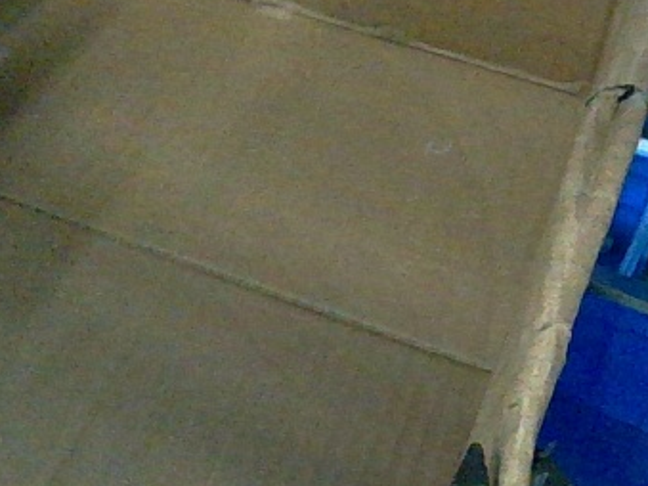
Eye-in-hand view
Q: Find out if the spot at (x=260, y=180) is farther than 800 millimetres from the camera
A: no
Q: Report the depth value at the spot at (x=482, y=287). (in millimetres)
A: roughly 300 millimetres
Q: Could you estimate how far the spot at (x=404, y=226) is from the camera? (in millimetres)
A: roughly 319 millimetres
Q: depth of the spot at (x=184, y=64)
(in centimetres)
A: roughly 38.0 centimetres
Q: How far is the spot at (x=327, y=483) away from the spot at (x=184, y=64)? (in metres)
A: roughly 0.213 metres
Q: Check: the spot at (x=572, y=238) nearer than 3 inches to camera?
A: no
